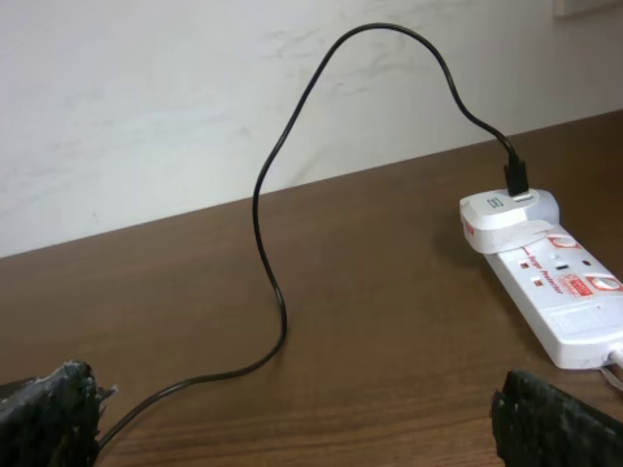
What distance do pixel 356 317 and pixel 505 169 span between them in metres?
0.171

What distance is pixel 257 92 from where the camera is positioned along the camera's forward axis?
0.558m

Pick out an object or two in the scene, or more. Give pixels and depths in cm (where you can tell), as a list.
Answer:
- socket [558,282]: 29.9 cm
- cable [265,257]

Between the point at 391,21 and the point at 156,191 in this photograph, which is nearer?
the point at 391,21

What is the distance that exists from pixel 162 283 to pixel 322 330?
0.718 feet

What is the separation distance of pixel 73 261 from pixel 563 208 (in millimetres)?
615

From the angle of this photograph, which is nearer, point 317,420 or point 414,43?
point 317,420

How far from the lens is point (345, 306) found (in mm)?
369

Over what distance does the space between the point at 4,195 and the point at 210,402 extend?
521 millimetres

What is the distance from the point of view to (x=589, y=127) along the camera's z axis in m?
0.559

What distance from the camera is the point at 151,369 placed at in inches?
14.07

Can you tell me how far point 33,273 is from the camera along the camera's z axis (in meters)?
0.586

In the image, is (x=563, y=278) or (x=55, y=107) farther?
(x=55, y=107)

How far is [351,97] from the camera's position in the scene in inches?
22.26

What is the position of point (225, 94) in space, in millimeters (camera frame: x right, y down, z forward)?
(-115, -186, 557)

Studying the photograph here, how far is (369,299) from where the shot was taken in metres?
0.370

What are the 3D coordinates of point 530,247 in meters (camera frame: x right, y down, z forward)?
(0.174, 0.011, 0.338)

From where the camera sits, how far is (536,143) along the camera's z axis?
559mm
